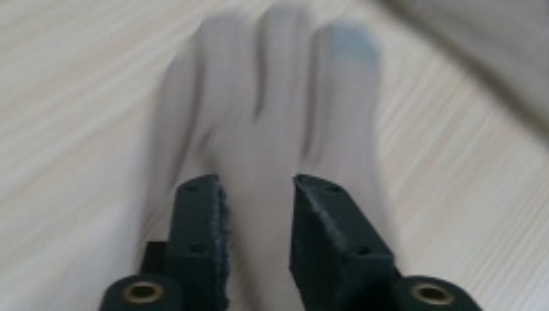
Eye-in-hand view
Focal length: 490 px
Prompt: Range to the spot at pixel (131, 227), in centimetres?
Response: 15.6 cm

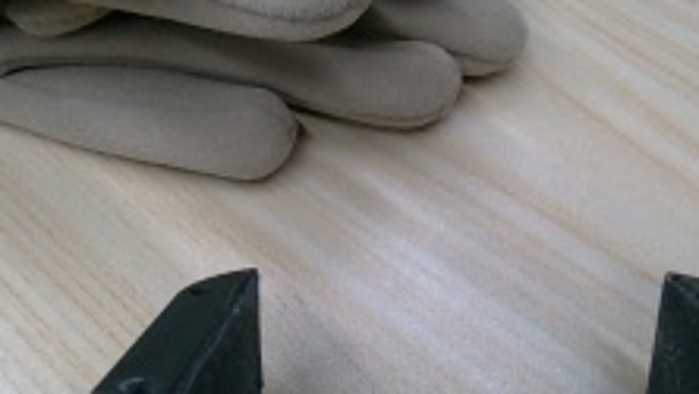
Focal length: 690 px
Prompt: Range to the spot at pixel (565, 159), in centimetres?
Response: 13.1 cm

